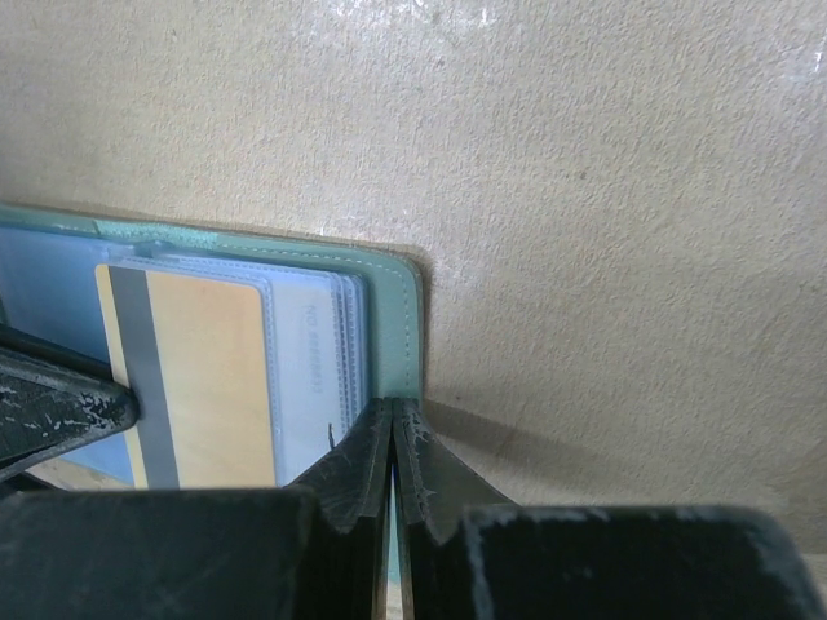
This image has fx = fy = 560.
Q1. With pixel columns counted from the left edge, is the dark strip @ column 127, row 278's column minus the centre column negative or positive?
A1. negative

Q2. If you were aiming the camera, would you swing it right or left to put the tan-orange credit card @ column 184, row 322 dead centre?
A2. left

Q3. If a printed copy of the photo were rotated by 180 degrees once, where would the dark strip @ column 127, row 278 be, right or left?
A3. right

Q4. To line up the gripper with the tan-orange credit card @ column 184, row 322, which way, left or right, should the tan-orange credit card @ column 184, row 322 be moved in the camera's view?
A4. right

